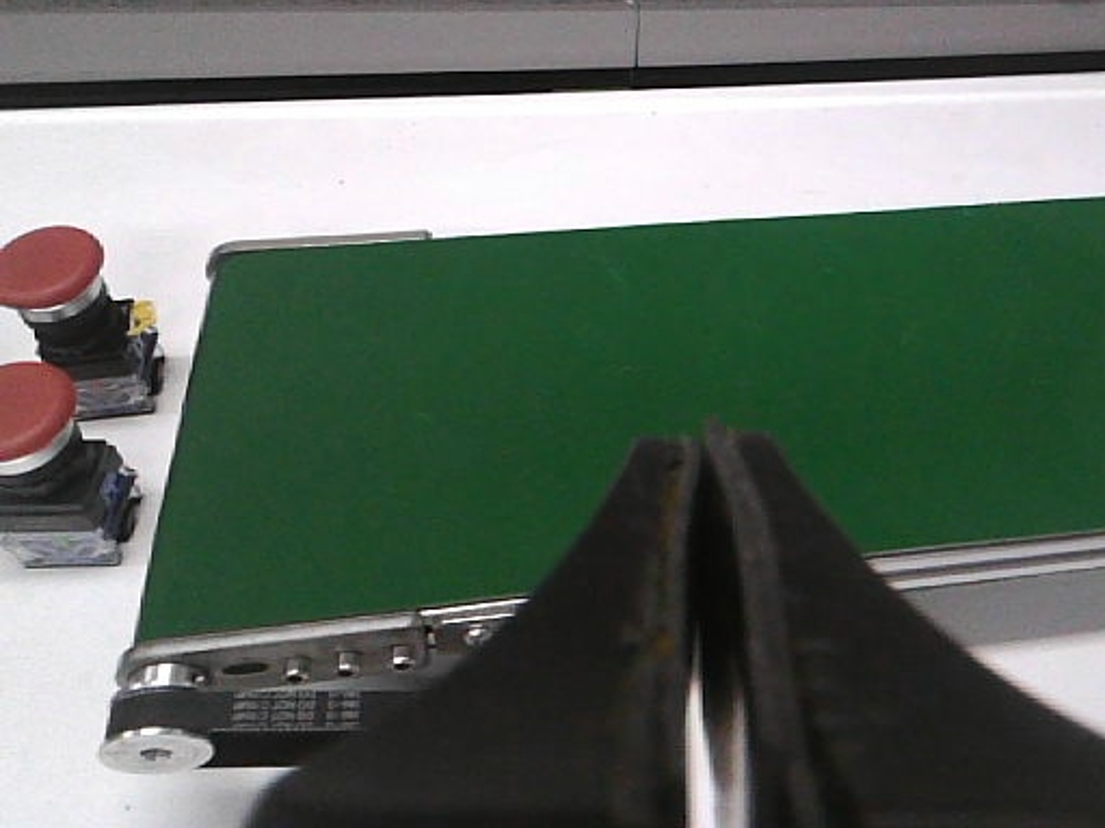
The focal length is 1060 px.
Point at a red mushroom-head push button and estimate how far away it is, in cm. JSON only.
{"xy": [35, 390], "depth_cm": 33.5}
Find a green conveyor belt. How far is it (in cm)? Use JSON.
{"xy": [411, 418], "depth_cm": 34.5}
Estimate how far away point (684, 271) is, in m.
0.397
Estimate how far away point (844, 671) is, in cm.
7.1
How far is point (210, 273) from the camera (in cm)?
38.9
